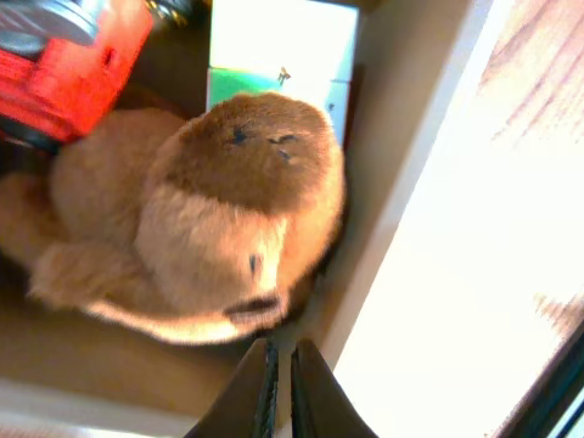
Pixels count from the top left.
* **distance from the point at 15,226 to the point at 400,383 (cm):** 21.9
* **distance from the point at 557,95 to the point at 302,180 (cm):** 18.7
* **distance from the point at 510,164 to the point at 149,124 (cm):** 19.1
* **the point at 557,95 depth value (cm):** 21.6
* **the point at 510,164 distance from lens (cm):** 22.1
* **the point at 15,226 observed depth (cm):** 12.4
